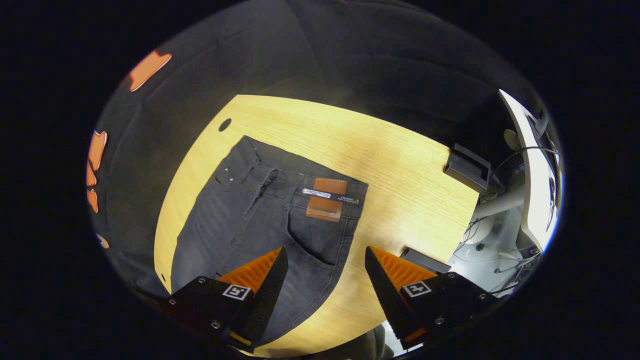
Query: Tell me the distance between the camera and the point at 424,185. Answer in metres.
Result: 0.197 metres
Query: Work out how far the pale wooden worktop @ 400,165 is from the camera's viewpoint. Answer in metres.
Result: 0.218 metres
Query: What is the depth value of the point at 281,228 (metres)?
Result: 0.211 metres
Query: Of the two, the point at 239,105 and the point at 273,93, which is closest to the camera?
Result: The point at 239,105
